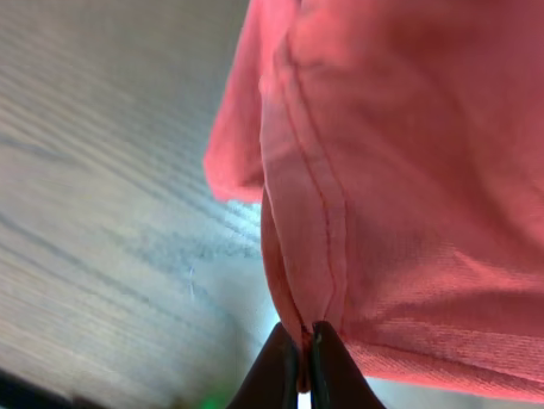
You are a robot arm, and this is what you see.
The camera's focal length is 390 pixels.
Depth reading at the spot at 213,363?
0.266 m

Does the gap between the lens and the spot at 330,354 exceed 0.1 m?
no

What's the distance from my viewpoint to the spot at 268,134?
0.182 m

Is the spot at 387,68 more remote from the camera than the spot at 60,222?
no

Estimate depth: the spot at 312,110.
0.176 m

